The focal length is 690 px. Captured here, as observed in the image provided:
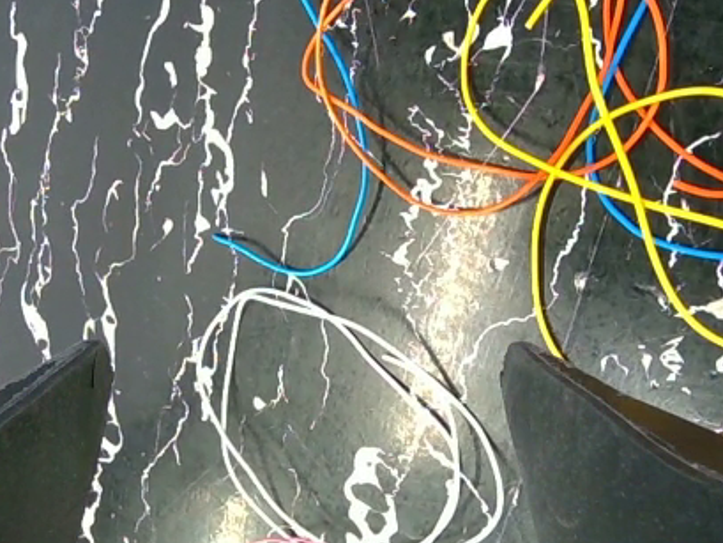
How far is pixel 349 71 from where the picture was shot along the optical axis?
0.839 feet

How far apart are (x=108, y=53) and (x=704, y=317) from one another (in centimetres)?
27.0

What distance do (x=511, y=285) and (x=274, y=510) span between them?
15.1 cm

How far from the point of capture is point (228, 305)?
0.301 meters

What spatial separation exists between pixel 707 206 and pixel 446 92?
3.50 inches

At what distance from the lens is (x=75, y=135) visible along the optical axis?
0.335 metres

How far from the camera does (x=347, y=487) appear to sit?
0.284 m

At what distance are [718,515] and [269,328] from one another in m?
0.231

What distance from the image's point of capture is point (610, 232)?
0.220 metres

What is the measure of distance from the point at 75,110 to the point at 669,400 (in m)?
0.288

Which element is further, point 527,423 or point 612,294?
point 612,294

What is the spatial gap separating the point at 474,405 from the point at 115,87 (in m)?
0.216

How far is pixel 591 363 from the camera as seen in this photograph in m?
0.228

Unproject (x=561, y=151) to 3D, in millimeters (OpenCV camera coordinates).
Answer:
(60, -36, 213)

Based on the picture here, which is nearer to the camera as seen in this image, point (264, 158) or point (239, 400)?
point (264, 158)

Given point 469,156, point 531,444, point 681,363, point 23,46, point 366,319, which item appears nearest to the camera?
point 531,444

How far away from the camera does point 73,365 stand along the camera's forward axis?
12.2 centimetres

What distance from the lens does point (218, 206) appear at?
0.296 meters

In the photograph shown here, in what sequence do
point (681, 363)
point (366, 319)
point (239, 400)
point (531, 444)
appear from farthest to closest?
1. point (239, 400)
2. point (366, 319)
3. point (681, 363)
4. point (531, 444)

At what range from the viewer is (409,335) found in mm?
260

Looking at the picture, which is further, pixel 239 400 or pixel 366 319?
pixel 239 400

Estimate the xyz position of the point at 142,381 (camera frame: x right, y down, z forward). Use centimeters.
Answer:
(-10.9, 5.4, 33.6)

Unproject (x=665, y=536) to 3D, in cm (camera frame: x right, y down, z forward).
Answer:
(3.6, 3.1, 8.4)
